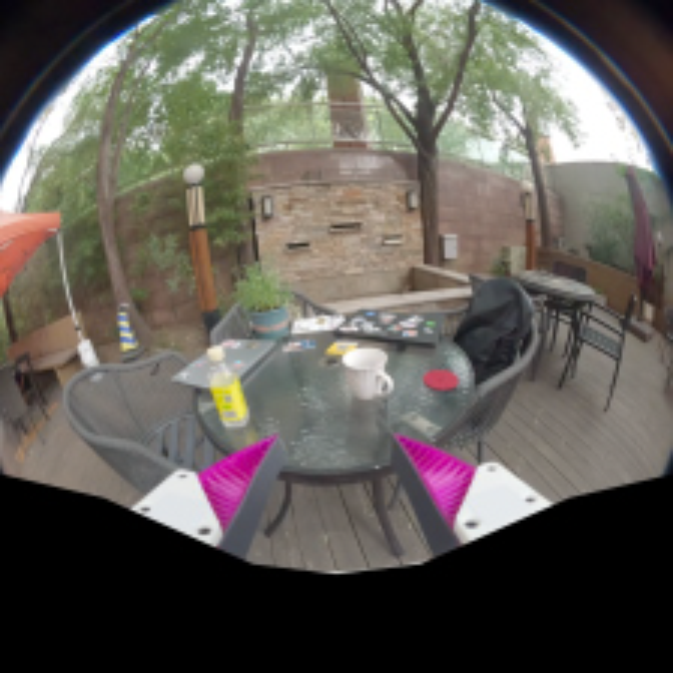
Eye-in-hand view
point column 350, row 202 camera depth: 338 cm
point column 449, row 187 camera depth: 356 cm
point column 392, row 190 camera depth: 344 cm
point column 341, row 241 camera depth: 356 cm
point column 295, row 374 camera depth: 74 cm
